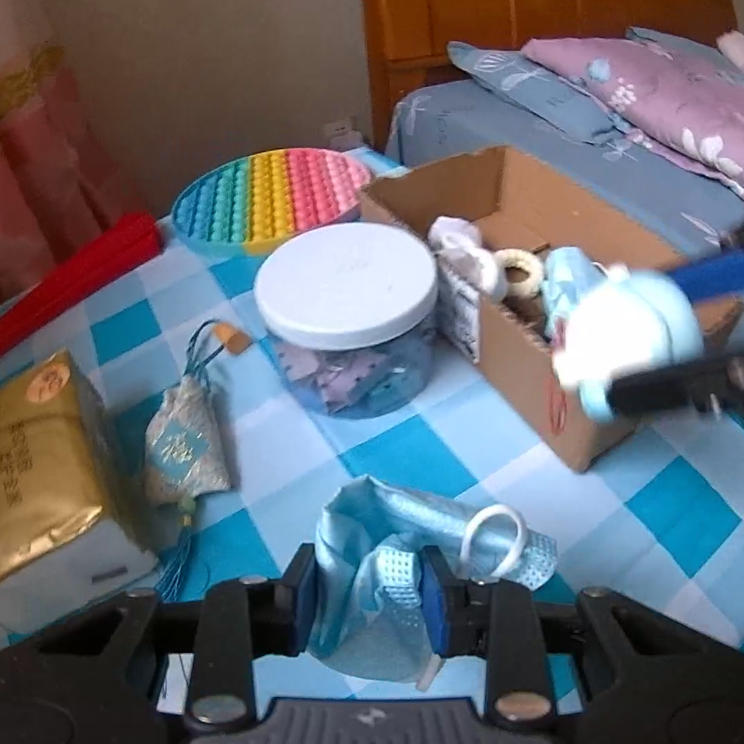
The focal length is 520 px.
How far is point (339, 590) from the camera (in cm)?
13.7
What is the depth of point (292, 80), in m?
1.002
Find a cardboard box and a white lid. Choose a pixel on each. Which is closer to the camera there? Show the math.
Cardboard box: at (521, 204), depth ≈ 37.7 cm
White lid: at (348, 286), depth ≈ 26.2 cm
Depths: 26.2 < 37.7
Closer to the camera: white lid
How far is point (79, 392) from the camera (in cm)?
25.5
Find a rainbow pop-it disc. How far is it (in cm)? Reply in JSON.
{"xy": [255, 201], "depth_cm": 45.0}
